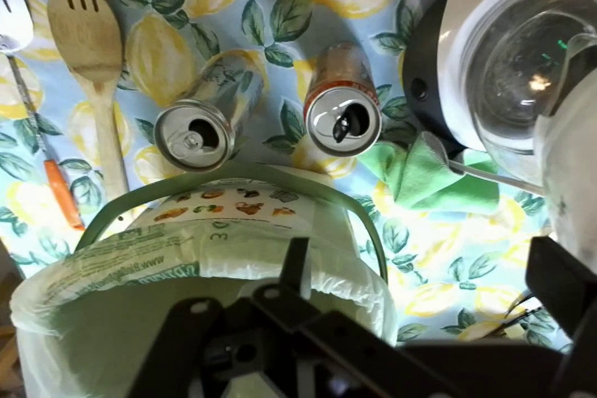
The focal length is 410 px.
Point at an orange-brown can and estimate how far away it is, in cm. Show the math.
Position in the image: (342, 99)
Edge pixels: (304, 104), (376, 96)
Apparent span = √((376 − 304)² + (104 − 96)²) = 72 px
True span ≈ 5.2 cm
Depth = focal length × true span / apparent span = 410 × 5.2 / 72 = 29.6 cm
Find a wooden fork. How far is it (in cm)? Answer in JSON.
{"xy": [94, 66], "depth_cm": 41.8}
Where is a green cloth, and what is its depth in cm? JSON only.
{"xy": [431, 177], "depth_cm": 43.2}
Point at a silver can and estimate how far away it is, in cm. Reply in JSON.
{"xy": [210, 118], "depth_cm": 29.3}
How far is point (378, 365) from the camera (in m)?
0.080
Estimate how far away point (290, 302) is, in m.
0.111
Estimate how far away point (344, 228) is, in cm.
38.5
